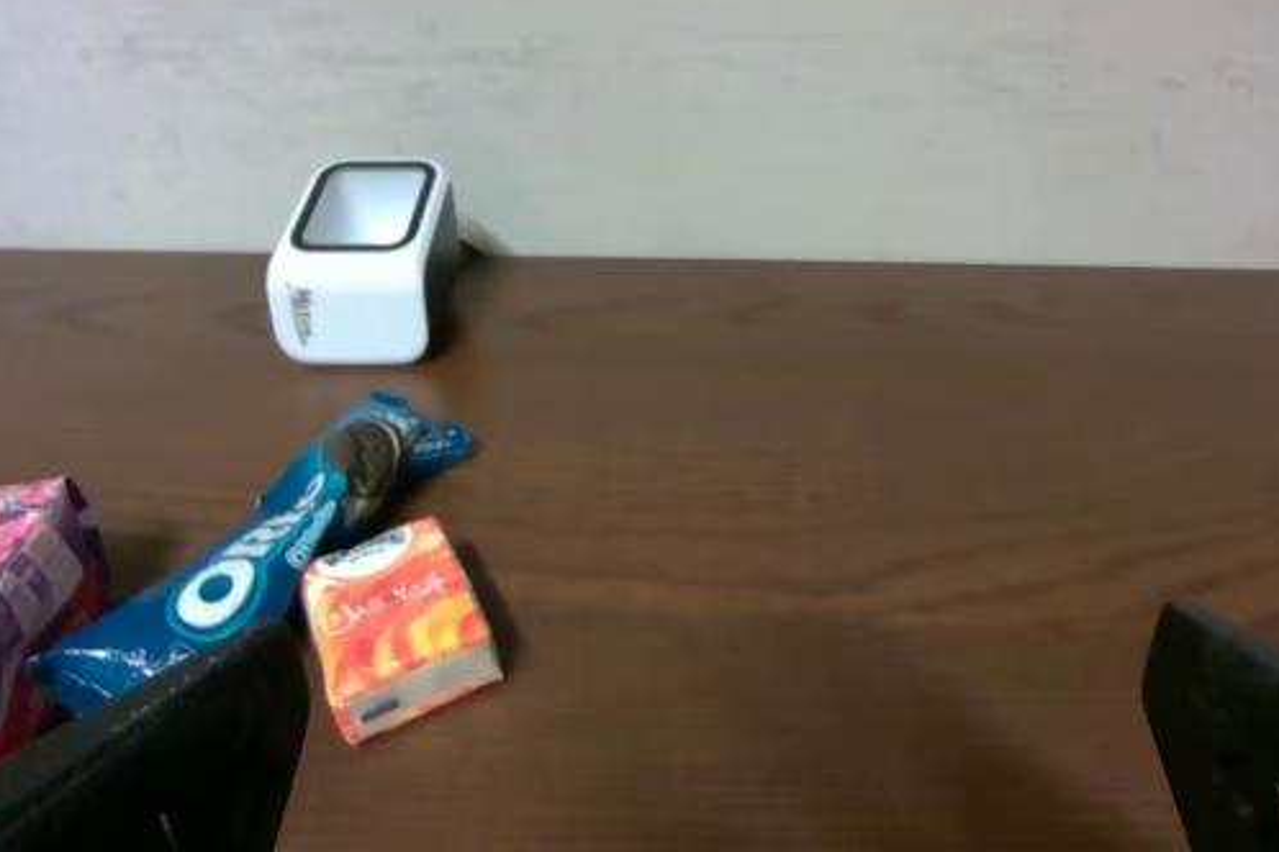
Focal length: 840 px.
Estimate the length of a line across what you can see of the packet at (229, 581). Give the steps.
True size ≈ 17.2 cm
Endpoints: (69, 707), (432, 422)
Apparent size = √((432 - 69)² + (707 - 422)²) = 462 px
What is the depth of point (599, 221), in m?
0.599
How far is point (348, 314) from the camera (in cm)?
45.8
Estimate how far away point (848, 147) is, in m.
0.564
